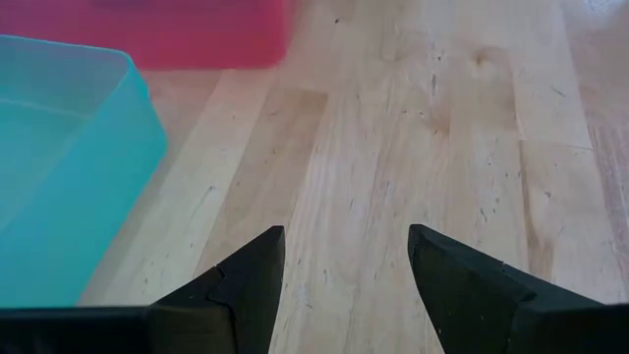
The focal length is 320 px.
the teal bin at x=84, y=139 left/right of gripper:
left
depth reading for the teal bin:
157 millimetres
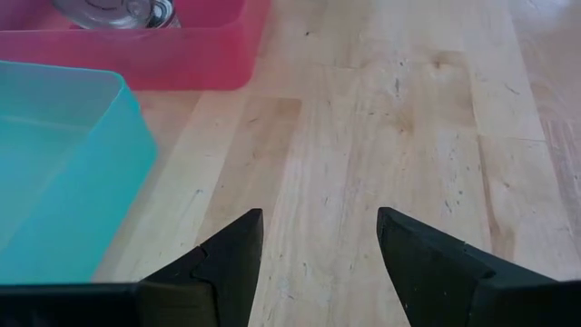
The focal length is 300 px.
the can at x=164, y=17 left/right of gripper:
left
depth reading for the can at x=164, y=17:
277 millimetres
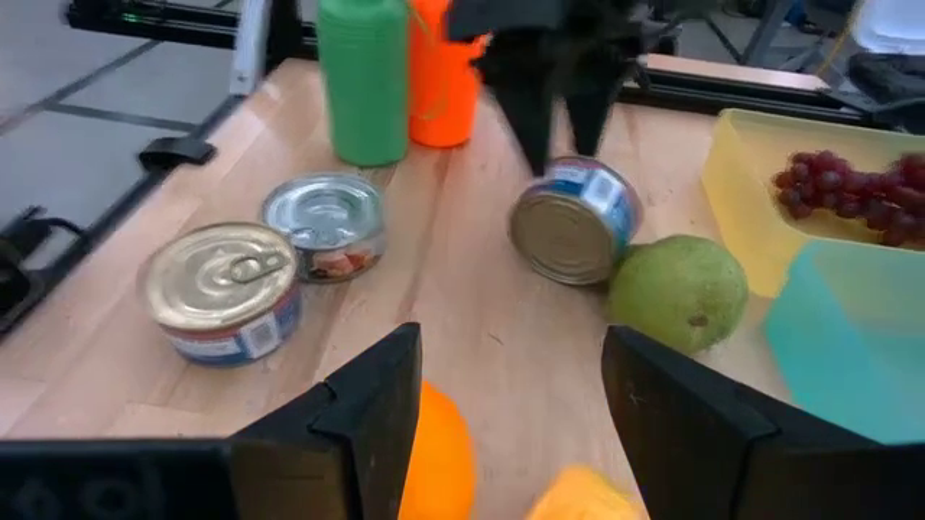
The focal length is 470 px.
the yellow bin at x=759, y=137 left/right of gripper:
right
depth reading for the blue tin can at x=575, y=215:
298 millimetres
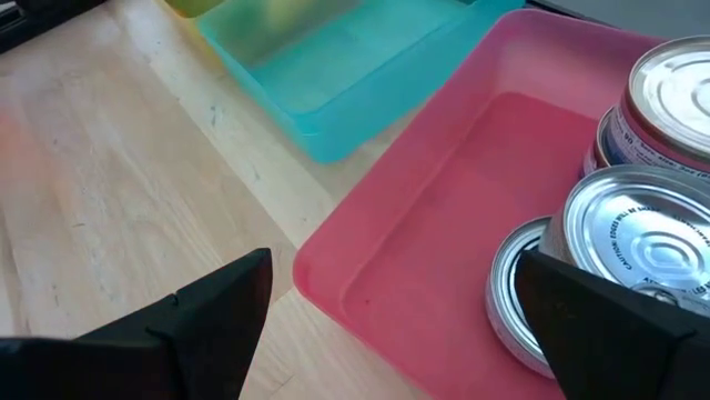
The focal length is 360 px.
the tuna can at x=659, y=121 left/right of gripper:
right
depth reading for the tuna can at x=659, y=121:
173 millimetres
